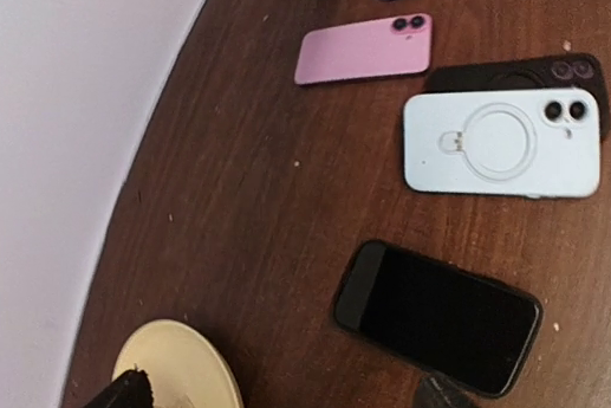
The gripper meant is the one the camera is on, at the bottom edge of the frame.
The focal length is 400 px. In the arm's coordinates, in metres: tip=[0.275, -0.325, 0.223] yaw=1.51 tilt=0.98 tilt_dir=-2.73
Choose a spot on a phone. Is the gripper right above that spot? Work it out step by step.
Phone: pixel (466, 326)
Spot straight below the gripper: (448, 361)
Offset right in the image: about 0.017 m
Offset up in the image: about 0.023 m
Image right, in the arm's axes = (cos(yaw), sin(yaw)) = (cos(1.51), sin(1.51)) = (0.061, 0.998)
Image up, in the arm's axes = (-sin(yaw), cos(yaw)) = (-0.998, 0.061)
Move = offset right * image right + offset up * image up = 0.017 * (0.061, 0.998) + 0.023 * (-0.998, 0.061) = (-0.022, 0.018) m
New position = tip + move = (0.275, -0.325) + (-0.022, 0.018) = (0.253, -0.307) m
Distance to move = sqrt((-0.022)^2 + 0.018^2) = 0.028 m
Lined up (within 0.02 m)? 0.028 >= 0.02, so no
